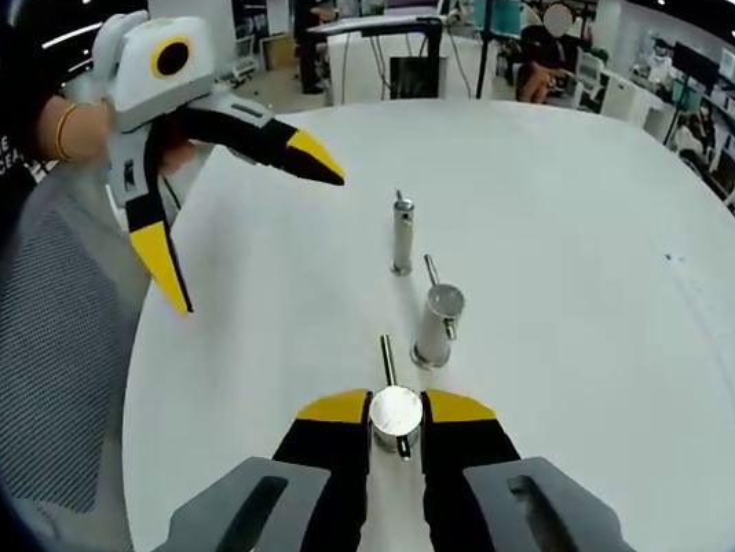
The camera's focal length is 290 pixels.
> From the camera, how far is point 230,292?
approximately 22.7 cm
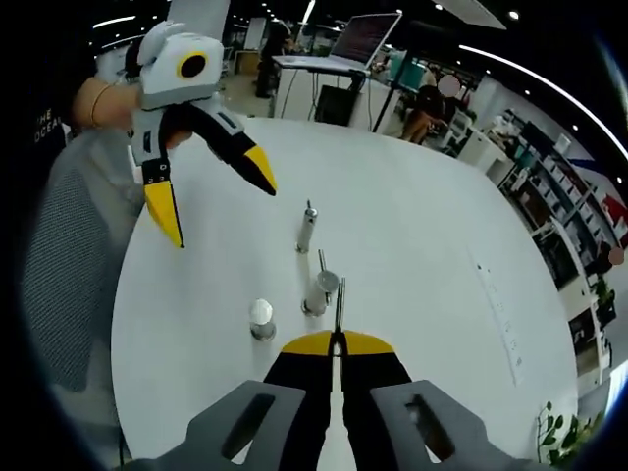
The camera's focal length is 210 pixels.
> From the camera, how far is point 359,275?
approximately 25.4 cm
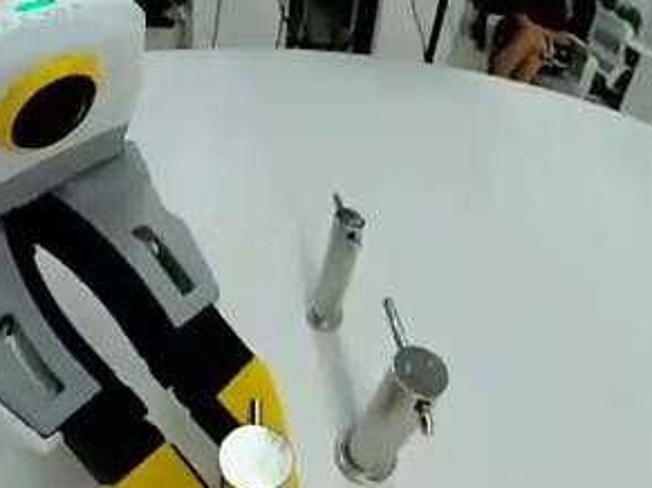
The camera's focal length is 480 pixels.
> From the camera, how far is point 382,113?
approximately 44.3 cm
